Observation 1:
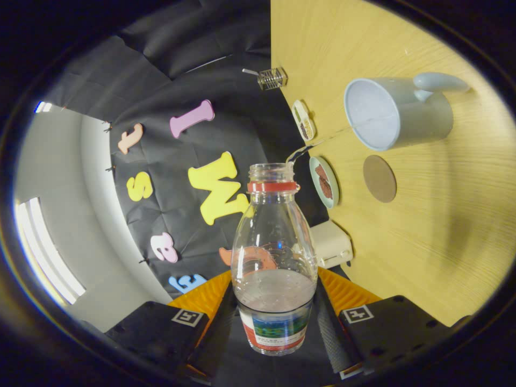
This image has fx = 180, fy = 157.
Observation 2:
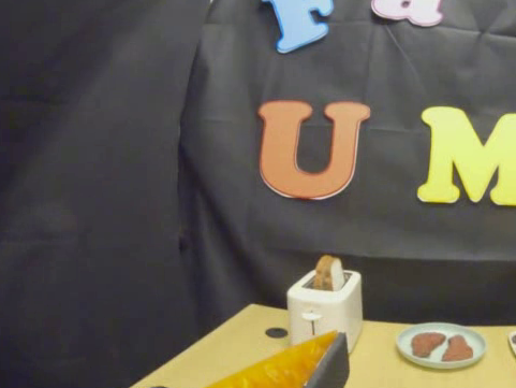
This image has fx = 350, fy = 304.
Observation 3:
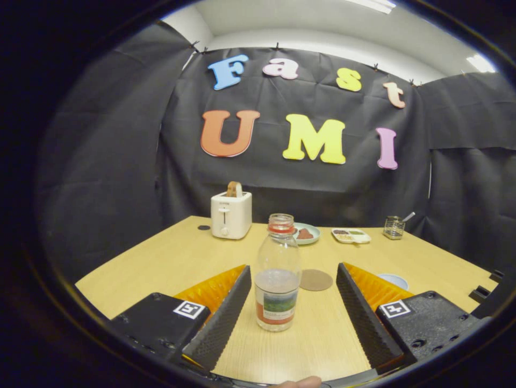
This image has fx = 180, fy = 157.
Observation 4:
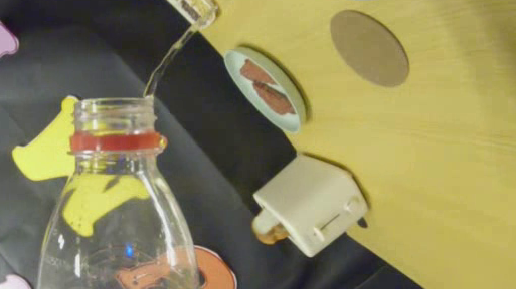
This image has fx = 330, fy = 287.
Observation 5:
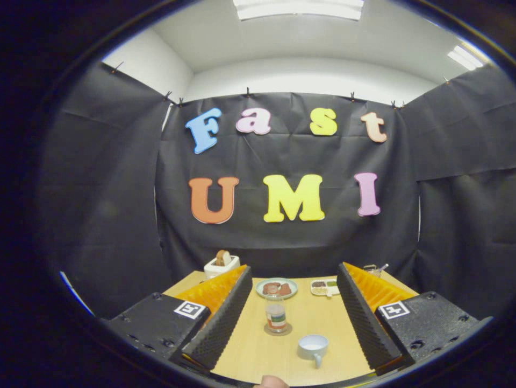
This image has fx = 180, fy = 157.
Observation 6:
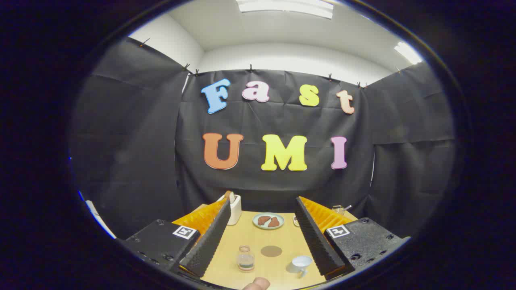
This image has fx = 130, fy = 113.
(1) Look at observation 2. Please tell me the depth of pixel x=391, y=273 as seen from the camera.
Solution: Roughly 34 inches.
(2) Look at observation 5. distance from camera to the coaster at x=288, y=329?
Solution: Its depth is about 16 inches.
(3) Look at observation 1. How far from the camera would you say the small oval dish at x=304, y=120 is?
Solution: 21 inches from the camera.
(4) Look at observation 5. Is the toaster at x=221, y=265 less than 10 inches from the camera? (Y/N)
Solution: N.
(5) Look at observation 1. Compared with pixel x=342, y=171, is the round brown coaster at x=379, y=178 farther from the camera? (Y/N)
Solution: N.
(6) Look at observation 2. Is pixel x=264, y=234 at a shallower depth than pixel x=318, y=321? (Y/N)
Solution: N.
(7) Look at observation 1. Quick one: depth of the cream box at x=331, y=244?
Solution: Roughly 20 inches.
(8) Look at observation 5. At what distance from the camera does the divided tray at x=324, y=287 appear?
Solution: Roughly 27 inches.
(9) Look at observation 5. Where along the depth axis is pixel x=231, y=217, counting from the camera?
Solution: Pixel x=231, y=217 sits about 40 inches away.
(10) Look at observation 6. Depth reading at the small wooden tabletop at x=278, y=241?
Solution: Somewhere near 20 inches.
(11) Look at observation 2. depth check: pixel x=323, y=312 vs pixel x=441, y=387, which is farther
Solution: Pixel x=323, y=312, by depth.
